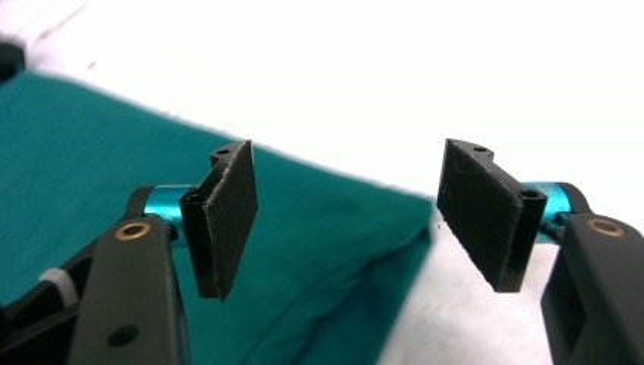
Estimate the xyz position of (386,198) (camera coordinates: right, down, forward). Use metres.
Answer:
(0.030, 0.008, 0.153)

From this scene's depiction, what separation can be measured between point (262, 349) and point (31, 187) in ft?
0.637

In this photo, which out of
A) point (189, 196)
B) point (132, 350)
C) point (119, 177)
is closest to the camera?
point (132, 350)

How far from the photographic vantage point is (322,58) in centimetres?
21.3

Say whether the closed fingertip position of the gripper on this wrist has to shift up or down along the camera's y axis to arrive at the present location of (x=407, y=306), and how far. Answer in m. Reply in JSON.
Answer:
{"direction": "down", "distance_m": 0.042}

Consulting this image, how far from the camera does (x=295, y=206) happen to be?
0.163 meters

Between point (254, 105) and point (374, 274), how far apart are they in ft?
0.415

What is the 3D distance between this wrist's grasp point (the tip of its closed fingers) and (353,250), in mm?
37

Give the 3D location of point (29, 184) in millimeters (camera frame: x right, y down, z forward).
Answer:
(-190, 2, 214)

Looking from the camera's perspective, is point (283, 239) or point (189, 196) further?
point (283, 239)

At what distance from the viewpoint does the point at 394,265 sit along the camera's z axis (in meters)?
0.137

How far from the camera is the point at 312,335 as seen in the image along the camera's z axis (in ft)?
0.425

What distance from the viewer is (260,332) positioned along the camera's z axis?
0.132 meters

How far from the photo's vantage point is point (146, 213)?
0.080 meters

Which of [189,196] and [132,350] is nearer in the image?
[132,350]

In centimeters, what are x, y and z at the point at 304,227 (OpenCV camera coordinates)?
(-0.8, 2.1, 15.5)

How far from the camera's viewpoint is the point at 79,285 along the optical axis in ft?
0.223

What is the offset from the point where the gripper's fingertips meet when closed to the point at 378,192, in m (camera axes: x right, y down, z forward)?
(0.018, -0.002, 0.043)

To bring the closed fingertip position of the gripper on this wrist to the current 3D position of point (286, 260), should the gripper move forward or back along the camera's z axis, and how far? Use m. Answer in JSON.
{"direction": "forward", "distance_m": 0.035}

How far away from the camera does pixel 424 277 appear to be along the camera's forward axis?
132 mm

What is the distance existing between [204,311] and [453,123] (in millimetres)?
145

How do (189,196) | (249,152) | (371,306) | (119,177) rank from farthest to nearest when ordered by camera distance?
(119,177) → (371,306) → (249,152) → (189,196)

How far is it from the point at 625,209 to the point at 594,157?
25mm

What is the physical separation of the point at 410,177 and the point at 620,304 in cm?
10.6

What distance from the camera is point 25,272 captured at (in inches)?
7.04

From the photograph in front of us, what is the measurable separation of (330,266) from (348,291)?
1.2 centimetres

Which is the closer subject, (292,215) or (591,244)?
(591,244)
